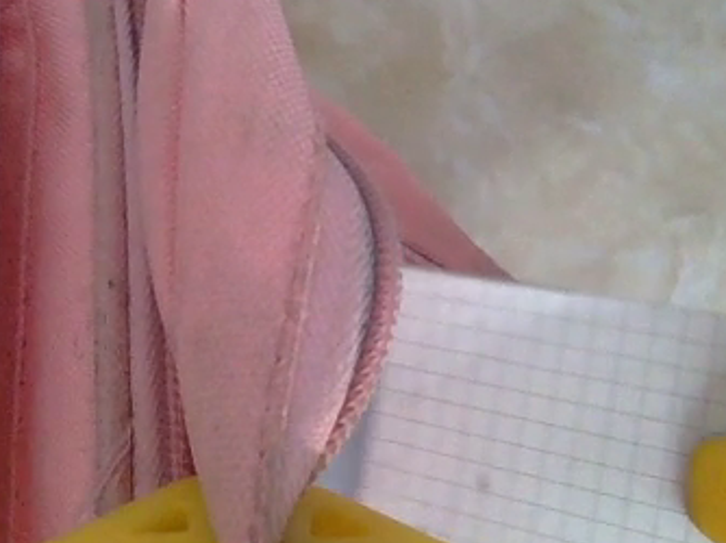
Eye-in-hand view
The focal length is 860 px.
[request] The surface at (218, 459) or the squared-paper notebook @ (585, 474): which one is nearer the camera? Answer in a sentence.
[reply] Of the surface at (218, 459) and the squared-paper notebook @ (585, 474), nearest the camera position is the surface at (218, 459).
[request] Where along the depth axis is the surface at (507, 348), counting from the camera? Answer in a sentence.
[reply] The camera is separated from the surface at (507, 348) by 16.9cm.
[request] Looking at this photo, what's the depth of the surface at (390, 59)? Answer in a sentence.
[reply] The z-distance from the camera to the surface at (390, 59) is 39.3cm.
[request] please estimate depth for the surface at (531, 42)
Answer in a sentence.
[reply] Looking through the camera, the surface at (531, 42) is about 41.3cm away.
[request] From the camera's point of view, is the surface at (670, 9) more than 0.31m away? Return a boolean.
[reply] True
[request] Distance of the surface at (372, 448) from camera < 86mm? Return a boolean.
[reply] False
